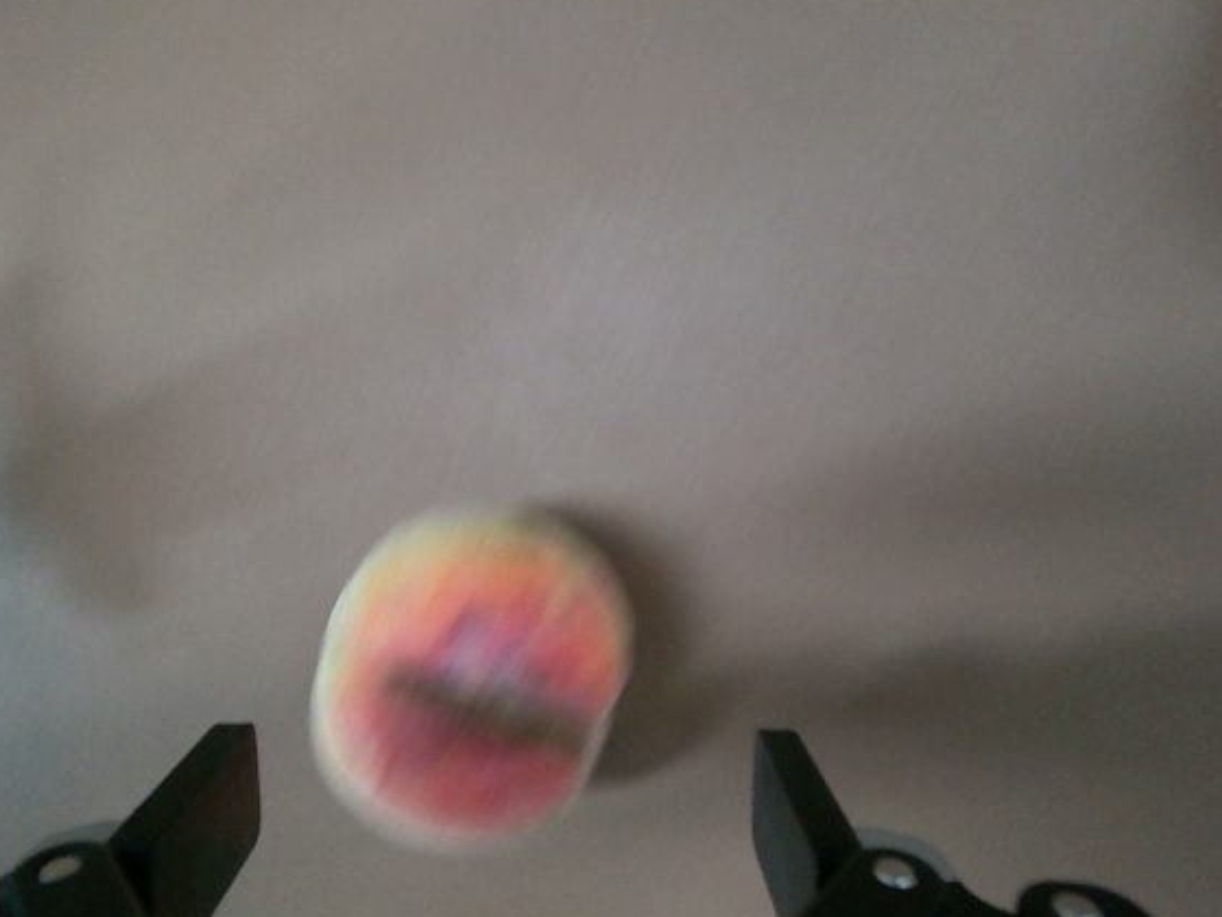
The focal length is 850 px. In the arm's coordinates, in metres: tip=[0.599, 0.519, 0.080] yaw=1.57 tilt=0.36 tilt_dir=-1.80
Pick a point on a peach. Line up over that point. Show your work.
Peach: pixel (472, 675)
Going straight down, the gripper lands at: (606, 660)
Offset right in the image ~ -0.027 m
Offset up in the image ~ 0.000 m
Image right, in the arm's axes = (cos(yaw), sin(yaw)) = (cos(1.57), sin(1.57)) = (0.001, 1.000)
Image up, in the arm's axes = (-sin(yaw), cos(yaw)) = (-1.000, 0.001)
Move = offset right * image right + offset up * image up = -0.027 * (0.001, 1.000) + 0.000 * (-1.000, 0.001) = (0.000, -0.027) m
Goal = tip + move = (0.599, 0.519) + (0.000, -0.027) = (0.599, 0.492) m
Length of the move = sqrt(0.000**2 + (-0.027)**2) = 0.027 m
Lined up already (within 0.02 m)? 0.027 >= 0.02, so no
